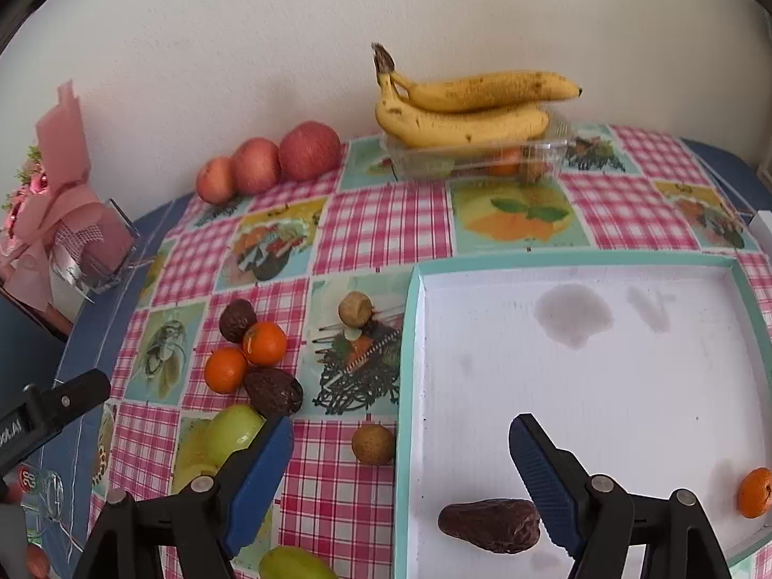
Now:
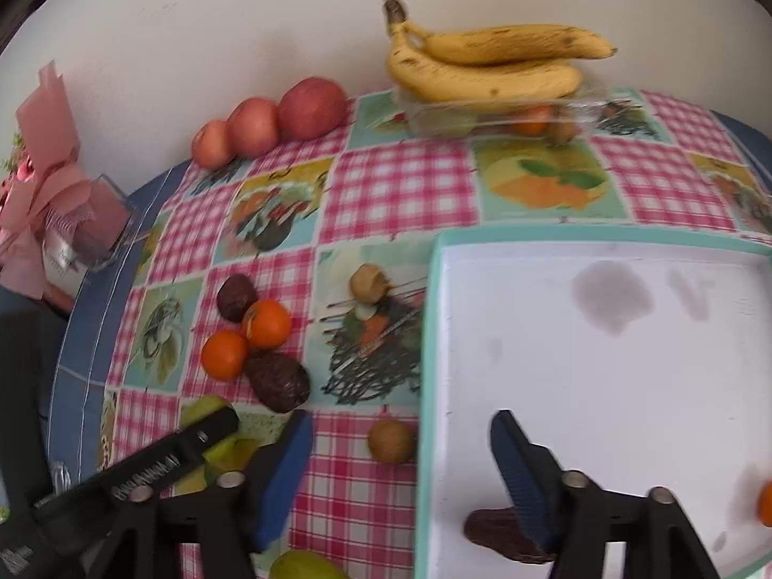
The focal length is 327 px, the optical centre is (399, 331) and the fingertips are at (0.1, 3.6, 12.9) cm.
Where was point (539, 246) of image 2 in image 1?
[505, 273]
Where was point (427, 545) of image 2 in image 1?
[406, 540]
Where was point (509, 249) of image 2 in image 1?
[478, 277]
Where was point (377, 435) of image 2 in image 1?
[361, 440]
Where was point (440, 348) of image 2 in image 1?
[417, 364]
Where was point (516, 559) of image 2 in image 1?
[488, 548]
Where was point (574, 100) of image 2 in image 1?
[542, 141]
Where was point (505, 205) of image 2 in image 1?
[477, 239]
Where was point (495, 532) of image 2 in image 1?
[468, 522]
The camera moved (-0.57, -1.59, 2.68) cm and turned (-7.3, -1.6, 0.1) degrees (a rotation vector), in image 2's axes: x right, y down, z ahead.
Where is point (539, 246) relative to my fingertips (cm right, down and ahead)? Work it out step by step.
In image 1: (505, 273)
Lens distortion: too large to triangulate
Depth ≈ 18.5 cm
Right of the camera ≈ 8.7 cm
Down from the camera ≈ -5.3 cm
Offset = (right, down, depth) − fingertips = (8.7, -5.3, 18.5) − (0.1, 3.6, 12.9) = (8.6, -8.9, 5.6) cm
If I closed now, would that point be between the fingertips? no
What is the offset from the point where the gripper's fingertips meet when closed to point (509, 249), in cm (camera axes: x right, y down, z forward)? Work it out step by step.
In image 1: (478, 277)
Lens distortion: too large to triangulate
Depth ≈ 19.1 cm
Right of the camera ≈ 6.9 cm
Down from the camera ≈ -5.1 cm
Offset = (right, down, depth) − fingertips = (6.9, -5.1, 19.1) − (0.1, 3.6, 12.9) = (6.8, -8.7, 6.2) cm
If I closed now, would that point be between the fingertips? no
